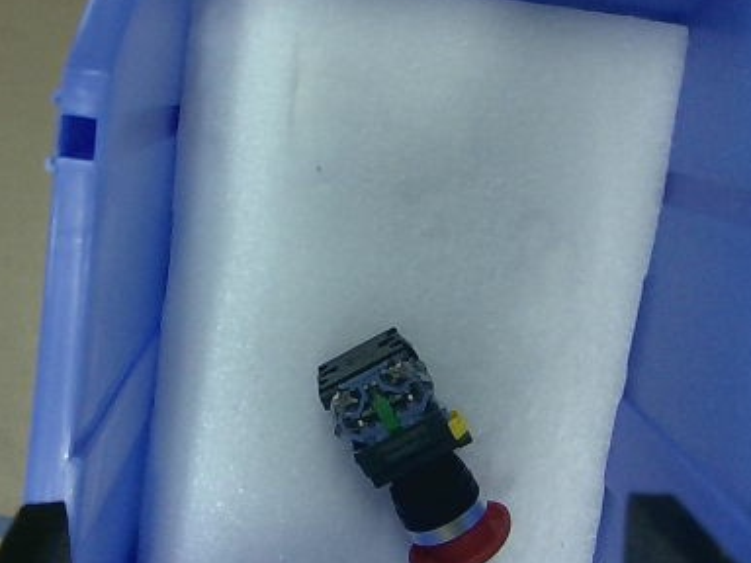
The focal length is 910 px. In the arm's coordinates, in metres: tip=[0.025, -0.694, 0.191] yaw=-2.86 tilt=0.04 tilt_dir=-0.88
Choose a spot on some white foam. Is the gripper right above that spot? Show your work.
White foam: pixel (431, 163)
Spot straight below the gripper: (315, 319)
Offset right in the image ≈ 0.042 m
Offset up in the image ≈ 0.055 m
Image right, in the arm's axes = (cos(yaw), sin(yaw)) = (cos(-2.86), sin(-2.86)) = (-0.961, -0.278)
Image up, in the arm's axes = (-sin(yaw), cos(yaw)) = (0.278, -0.961)
Move = offset right × image right + offset up × image up = 0.042 × (-0.961, -0.278) + 0.055 × (0.278, -0.961) = (-0.025, -0.065) m
Goal = tip + move = (0.025, -0.694) + (-0.025, -0.065) = (0.000, -0.759) m
Distance to move = √((-0.025)² + (-0.065)²) = 0.070 m
Lined up (within 0.02 m)? 0.070 ≥ 0.02, so no
